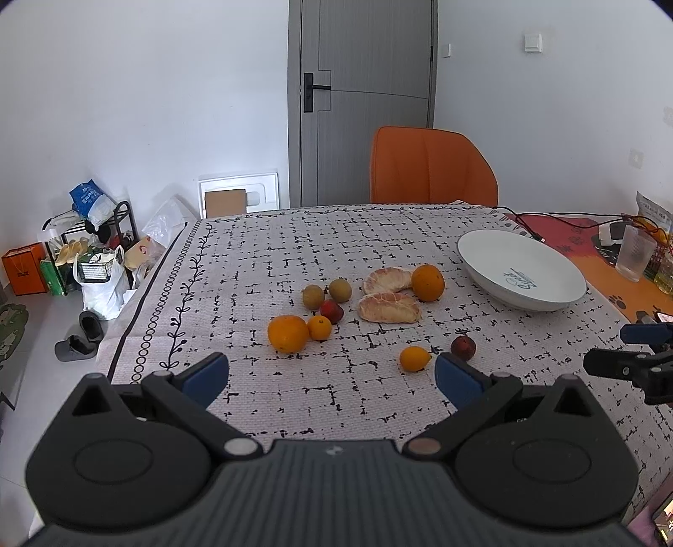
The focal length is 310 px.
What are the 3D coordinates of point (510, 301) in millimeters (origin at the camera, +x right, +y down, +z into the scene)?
(209, 24, 331)

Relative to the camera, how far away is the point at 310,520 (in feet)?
0.130

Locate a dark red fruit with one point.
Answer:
(463,347)

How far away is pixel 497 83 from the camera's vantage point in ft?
3.489

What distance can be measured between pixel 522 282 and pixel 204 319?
41.8 cm

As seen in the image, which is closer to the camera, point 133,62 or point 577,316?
point 577,316

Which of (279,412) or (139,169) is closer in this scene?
(279,412)

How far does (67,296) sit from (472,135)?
102.33 inches

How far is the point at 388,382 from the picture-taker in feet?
0.847

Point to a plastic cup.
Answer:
(635, 252)

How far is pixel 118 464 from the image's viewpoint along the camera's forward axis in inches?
1.73

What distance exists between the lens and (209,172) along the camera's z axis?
159.7 centimetres

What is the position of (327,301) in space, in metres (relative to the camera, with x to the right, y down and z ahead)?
(-0.006, 0.021, 0.323)

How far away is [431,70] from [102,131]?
1.982 metres

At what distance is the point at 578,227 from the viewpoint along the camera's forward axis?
0.649 meters

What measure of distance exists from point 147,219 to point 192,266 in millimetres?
1570

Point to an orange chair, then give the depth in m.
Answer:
(433, 168), 0.908 m

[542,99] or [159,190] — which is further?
[159,190]

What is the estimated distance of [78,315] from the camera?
53.94 inches

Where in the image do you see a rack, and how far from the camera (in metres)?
(128,213), 1.518 metres

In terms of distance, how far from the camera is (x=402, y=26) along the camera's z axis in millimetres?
1334

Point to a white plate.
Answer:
(488, 256)
